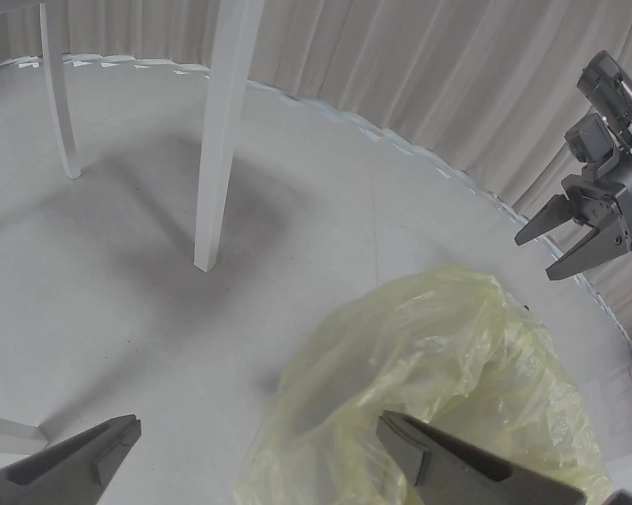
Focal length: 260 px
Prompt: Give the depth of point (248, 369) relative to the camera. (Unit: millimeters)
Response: around 310 mm

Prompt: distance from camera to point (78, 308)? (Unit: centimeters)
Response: around 25.4 cm

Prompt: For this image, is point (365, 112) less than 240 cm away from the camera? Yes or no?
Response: yes

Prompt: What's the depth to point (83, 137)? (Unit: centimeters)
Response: around 48.1 cm

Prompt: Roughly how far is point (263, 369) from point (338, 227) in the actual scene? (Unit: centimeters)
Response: around 35.3 cm

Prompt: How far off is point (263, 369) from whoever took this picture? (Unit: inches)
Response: around 12.5 in

